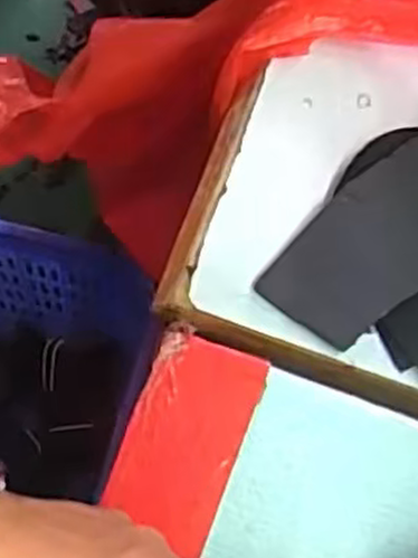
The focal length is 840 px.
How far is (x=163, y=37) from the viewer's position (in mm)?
658

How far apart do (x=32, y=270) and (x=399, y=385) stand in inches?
26.05

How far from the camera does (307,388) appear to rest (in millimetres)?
465

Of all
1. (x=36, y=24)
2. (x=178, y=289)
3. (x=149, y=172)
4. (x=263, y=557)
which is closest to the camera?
(x=263, y=557)

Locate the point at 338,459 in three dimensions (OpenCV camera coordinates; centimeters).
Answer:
(7.0, 9.8, 45.5)

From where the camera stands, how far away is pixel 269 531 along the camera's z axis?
1.433 feet

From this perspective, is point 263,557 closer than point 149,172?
Yes

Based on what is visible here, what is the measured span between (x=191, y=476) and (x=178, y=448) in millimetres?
17

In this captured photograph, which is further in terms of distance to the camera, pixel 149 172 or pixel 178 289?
pixel 149 172

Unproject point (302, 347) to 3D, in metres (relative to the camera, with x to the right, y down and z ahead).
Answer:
(0.053, 0.040, 0.484)

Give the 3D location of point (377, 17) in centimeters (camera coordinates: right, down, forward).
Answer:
(10.0, -15.6, 53.7)

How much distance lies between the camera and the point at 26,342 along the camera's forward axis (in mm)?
1247

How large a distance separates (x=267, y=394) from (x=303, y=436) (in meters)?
0.030

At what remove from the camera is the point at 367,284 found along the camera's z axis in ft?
1.623

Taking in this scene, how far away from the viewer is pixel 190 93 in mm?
727

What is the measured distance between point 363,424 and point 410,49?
23.9 centimetres

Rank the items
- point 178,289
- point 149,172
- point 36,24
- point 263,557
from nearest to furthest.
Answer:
point 263,557, point 178,289, point 149,172, point 36,24

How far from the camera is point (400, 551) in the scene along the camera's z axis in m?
0.441

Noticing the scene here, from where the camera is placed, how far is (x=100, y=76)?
2.346 feet

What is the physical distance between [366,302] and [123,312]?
0.654 meters

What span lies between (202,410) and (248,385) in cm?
2.9

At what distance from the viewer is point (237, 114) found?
0.544 meters
